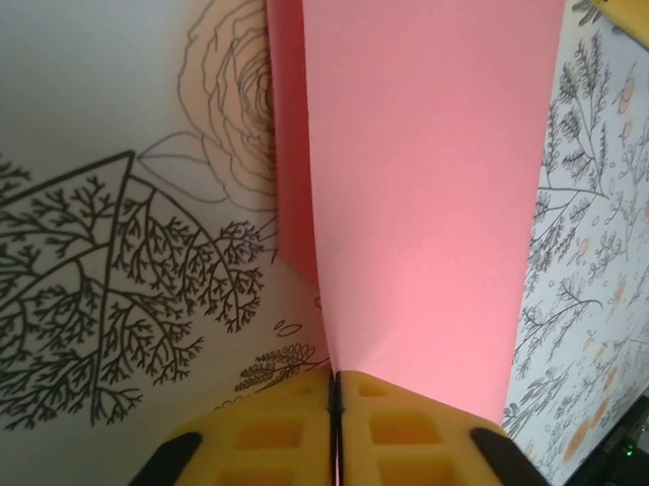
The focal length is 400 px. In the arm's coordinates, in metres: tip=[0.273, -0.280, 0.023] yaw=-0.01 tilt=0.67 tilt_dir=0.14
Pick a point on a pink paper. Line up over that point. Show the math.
Pink paper: at (298, 132)
Going straight down, the gripper lands at: (316, 372)
Offset right in the image ≈ -0.005 m
Offset up in the image ≈ 0.059 m
Image right, in the arm's axes = (cos(yaw), sin(yaw)) = (cos(-0.01), sin(-0.01)) = (1.000, -0.010)
Image up, in the arm's axes = (-sin(yaw), cos(yaw)) = (0.010, 1.000)
Move = offset right · image right + offset up · image up = -0.005 · (1.000, -0.010) + 0.059 · (0.010, 1.000) = (-0.004, 0.059) m
New position = tip + move = (0.273, -0.280) + (-0.004, 0.059) = (0.269, -0.221) m
Distance to move = √((-0.004)² + 0.059²) = 0.059 m
Already lined up (within 0.02 m)? 0.059 ≥ 0.02, so no
